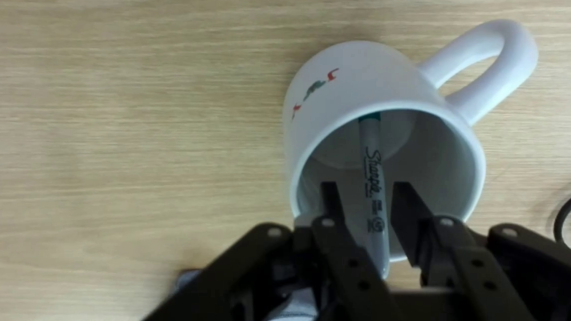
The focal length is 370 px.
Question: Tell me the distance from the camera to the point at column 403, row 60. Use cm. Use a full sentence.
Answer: The range from the camera to the point at column 403, row 60 is 20.8cm.

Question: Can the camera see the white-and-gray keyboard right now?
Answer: No

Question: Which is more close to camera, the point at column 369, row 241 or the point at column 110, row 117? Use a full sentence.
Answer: Comparing the point at column 369, row 241 with the point at column 110, row 117, the nearer to the camera is the point at column 369, row 241.

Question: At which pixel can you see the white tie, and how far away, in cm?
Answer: This image doesn't seem to have a white tie in it.

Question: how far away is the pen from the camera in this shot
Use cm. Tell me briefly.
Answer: The distance from the camera to the pen is 19.6cm.

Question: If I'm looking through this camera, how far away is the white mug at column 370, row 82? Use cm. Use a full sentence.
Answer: From the look of it, the white mug at column 370, row 82 is 17.0cm from the camera.

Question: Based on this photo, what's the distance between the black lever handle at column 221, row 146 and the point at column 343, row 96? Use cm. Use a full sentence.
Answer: I can't tell, because I don't see any black lever handle.

